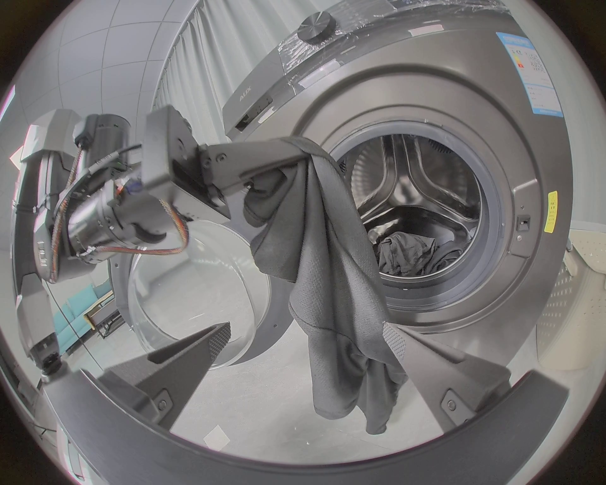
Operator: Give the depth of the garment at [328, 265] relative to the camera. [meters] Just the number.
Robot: 0.121
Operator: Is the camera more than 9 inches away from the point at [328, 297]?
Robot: no
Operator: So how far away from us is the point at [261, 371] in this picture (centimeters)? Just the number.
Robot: 54.4
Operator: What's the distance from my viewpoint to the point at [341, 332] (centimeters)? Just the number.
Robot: 13.3
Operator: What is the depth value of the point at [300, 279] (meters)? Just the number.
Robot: 0.119
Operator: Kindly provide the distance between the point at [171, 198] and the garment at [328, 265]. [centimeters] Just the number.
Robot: 10.8
